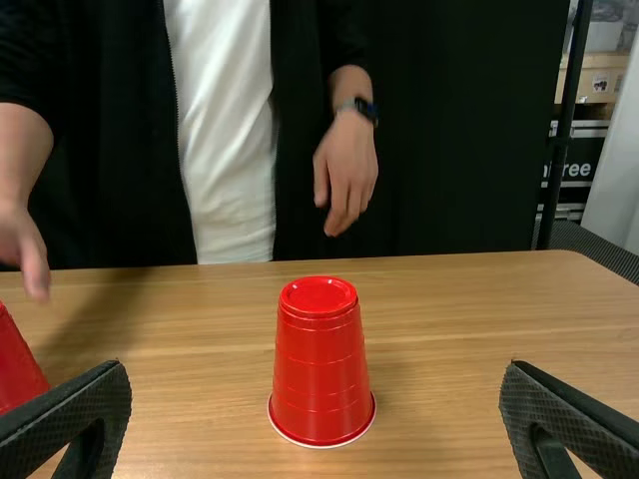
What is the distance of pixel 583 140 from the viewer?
1.908m

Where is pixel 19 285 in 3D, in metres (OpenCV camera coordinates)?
(-0.454, 0.069, 0.592)

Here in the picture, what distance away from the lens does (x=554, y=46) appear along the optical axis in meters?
0.798

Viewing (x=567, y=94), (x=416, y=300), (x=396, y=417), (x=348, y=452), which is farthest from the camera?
(x=567, y=94)

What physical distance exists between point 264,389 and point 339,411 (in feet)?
0.309

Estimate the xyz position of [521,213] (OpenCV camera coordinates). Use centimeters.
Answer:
(49.3, -6.7, 91.1)

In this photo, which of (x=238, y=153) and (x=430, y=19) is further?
(x=430, y=19)

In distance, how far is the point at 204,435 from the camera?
0.322 m

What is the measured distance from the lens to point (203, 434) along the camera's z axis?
1.056 ft

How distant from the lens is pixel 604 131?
188.3 centimetres

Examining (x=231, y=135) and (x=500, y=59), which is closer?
(x=231, y=135)

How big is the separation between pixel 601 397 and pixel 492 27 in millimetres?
718

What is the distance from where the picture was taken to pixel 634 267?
1.412 m

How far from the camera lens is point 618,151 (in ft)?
5.980

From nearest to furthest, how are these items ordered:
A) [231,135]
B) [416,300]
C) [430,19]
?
[416,300] → [231,135] → [430,19]

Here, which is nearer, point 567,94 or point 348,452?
point 348,452

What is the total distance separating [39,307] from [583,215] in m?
2.309

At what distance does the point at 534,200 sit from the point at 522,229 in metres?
0.073

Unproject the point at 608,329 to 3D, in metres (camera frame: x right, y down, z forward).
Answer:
(0.340, 0.102, 0.441)

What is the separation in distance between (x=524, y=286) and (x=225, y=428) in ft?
1.441

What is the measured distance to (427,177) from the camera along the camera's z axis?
33.78 inches

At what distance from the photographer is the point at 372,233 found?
34.95 inches
